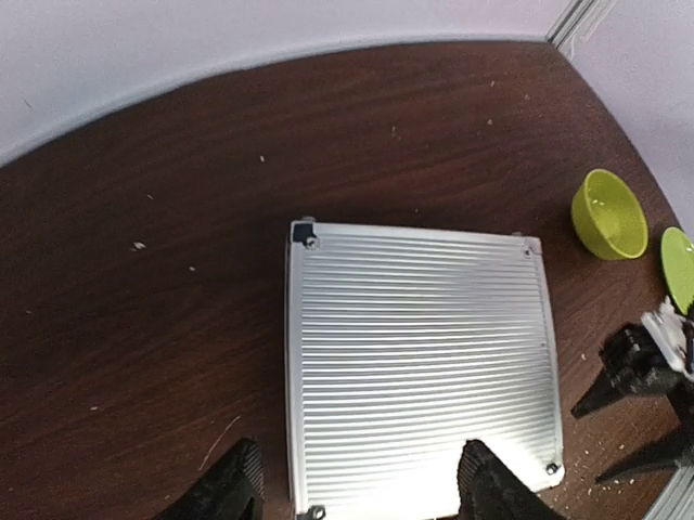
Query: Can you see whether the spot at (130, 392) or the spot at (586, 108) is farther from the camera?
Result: spot at (586, 108)
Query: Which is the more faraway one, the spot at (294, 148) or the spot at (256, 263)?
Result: spot at (294, 148)
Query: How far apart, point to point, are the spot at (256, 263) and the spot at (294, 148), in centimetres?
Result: 12.4
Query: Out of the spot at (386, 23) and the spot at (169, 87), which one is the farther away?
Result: spot at (386, 23)
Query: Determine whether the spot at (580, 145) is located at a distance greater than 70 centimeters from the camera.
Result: no
